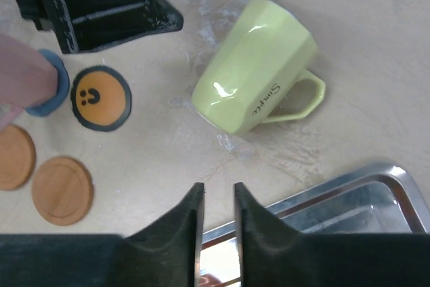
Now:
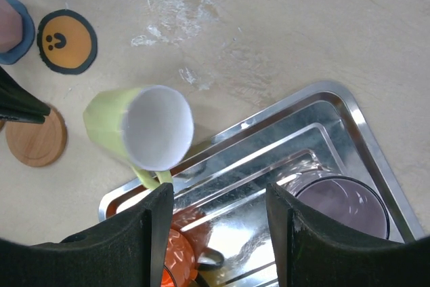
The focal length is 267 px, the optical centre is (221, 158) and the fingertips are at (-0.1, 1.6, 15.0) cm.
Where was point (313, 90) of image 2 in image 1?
[367, 171]
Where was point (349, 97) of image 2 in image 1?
[408, 180]
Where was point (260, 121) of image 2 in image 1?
[305, 201]
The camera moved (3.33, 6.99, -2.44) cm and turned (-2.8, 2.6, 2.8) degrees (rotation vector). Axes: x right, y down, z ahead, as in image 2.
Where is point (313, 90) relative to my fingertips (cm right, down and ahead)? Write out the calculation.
Same point in image 1: (367, 171)
Lens distortion: small
Corrected for the turn = (367, 171) rotated by (2.8, -2.6, -2.8) degrees = (352, 151)
Shift in y = 151 − 90 = 61 px
Pixels from centre = 151 − 158 = -7 px
Depth = (focal length × move down − pixels from centre × move ahead) / shift = (267 × 6.99 − (-7) × (-2.44)) / 61 = (1866.33 − 17.08) / 61 = 1849.25 / 61 = 30.3 cm
Right of the camera ≈ 10.6 cm
Down from the camera ≈ -7.8 cm
Offset = (right, down, depth) − fingertips = (10.6, -7.8, 30.3) − (-0.1, 1.6, 15.0) = (10.7, -9.4, 15.3) cm
Is that point where the fingertips would close? no
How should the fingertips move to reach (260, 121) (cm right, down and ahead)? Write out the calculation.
Same point in image 1: (305, 201)
Lens distortion: small
Corrected for the turn = (305, 201) rotated by (2.8, -2.6, -2.8) degrees = (293, 183)
Shift in y = 183 − 121 = 62 px
Pixels from centre = 183 − 158 = 25 px
Depth = (focal length × move down − pixels from centre × move ahead) / shift = (267 × 6.99 − 25 × (-2.44)) / 62 = (1866.33 − (-61)) / 62 = 1927.33 / 62 = 31.1 cm
Right of the camera = (x − centre x) × depth / focal length = (260 − 221) × 31.1 / 267 = 4.5 cm
Down from the camera = (y − centre y) × depth / focal length = (121 − 158) × 31.1 / 267 = -4.3 cm
Offset = (right, down, depth) − fingertips = (4.5, -4.3, 31.1) − (-0.1, 1.6, 15.0) = (4.6, -5.9, 16.1) cm
Is that point where the fingertips would close? no
